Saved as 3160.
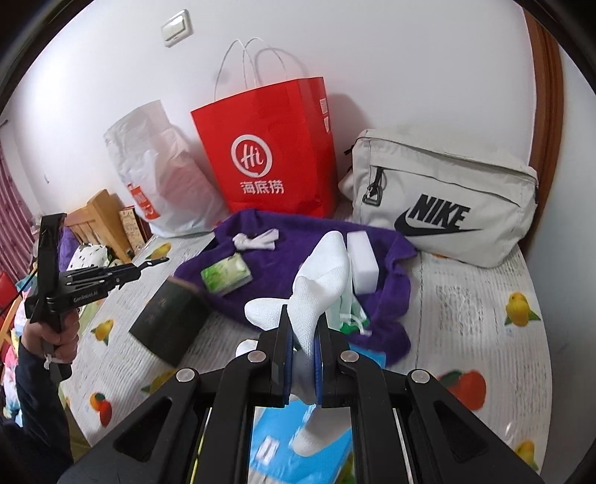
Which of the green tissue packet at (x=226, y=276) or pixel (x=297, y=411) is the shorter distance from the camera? pixel (x=297, y=411)
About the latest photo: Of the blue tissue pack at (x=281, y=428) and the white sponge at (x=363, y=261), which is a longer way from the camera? the white sponge
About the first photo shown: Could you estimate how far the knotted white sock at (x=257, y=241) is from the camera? 419 mm
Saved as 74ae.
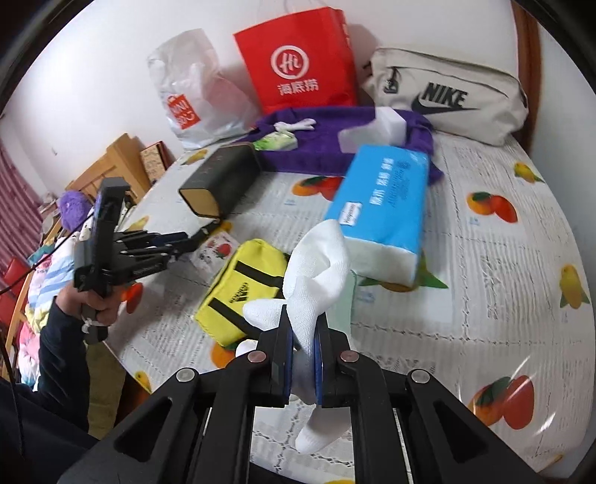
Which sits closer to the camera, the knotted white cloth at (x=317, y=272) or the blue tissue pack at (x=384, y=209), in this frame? the knotted white cloth
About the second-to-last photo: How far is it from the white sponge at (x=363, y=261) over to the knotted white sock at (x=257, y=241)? 209 mm
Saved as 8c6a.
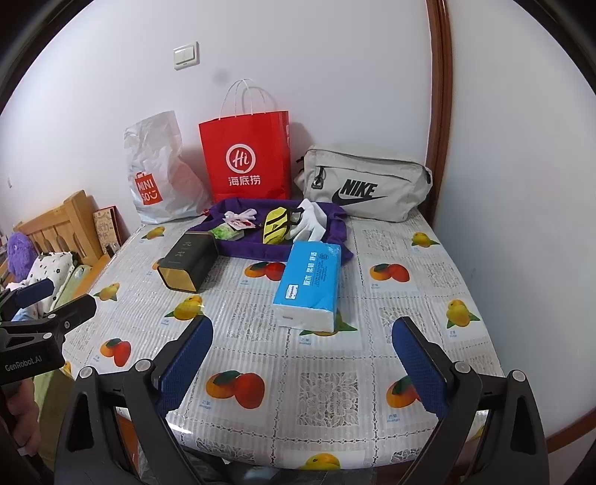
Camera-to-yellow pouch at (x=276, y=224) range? 515 mm
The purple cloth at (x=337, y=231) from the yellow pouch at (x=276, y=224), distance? 136 mm
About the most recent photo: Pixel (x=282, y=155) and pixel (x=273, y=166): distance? 39 mm
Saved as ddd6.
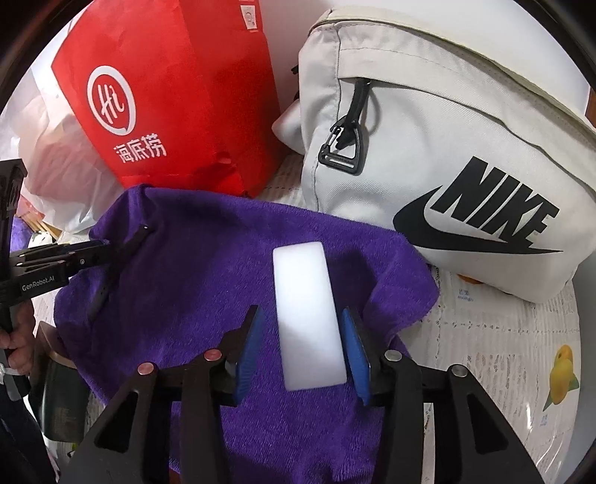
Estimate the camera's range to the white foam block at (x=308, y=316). 111 mm
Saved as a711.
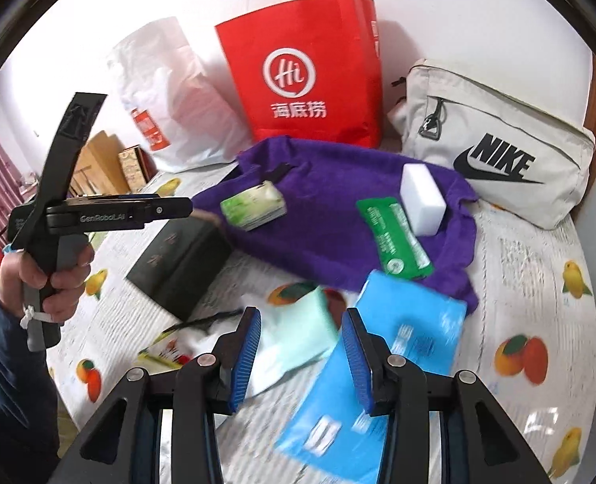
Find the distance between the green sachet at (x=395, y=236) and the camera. 265 mm
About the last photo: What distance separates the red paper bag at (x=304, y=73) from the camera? 295 mm
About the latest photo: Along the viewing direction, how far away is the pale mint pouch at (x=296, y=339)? 214 mm
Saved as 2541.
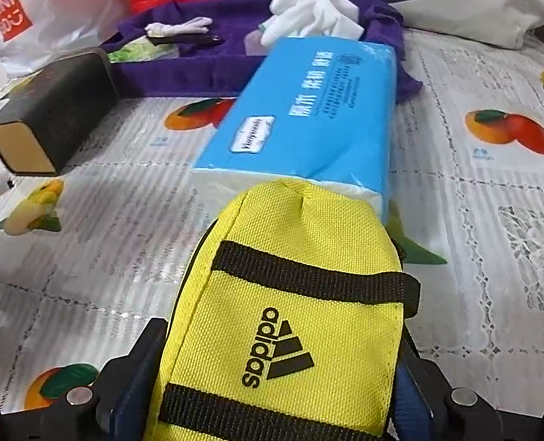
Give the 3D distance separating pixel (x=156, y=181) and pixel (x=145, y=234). 50 mm
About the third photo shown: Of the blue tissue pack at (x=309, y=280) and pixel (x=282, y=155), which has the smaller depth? the blue tissue pack at (x=309, y=280)
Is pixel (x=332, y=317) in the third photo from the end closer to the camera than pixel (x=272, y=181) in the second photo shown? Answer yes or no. yes
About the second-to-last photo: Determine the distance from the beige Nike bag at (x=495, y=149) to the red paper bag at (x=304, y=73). 284 mm
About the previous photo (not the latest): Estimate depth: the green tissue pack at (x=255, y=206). 308 mm
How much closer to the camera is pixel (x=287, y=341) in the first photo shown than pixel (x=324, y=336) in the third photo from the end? 20 mm
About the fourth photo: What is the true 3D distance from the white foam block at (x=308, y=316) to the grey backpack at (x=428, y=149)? 115 mm
